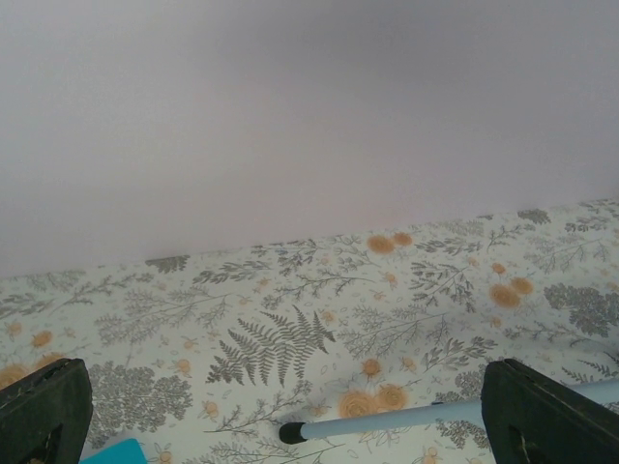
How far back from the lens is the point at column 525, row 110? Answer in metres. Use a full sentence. Relative to the camera, the point at column 525, row 110 sits at a depth of 0.592 metres.
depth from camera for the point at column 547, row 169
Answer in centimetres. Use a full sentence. The estimated depth of the point at column 547, row 169 from the camera is 69.5 centimetres.
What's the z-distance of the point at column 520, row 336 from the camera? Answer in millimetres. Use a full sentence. The point at column 520, row 336 has a depth from the camera of 541 millimetres.
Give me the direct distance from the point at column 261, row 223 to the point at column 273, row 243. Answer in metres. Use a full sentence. Measured in 3D, the distance from the point at column 261, row 223 to the point at column 273, row 243 is 0.044 metres.
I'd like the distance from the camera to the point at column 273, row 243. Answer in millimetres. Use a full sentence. From where the picture was taken, the point at column 273, row 243 is about 611 millimetres away.
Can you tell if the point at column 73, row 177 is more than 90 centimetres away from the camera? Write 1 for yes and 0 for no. 0
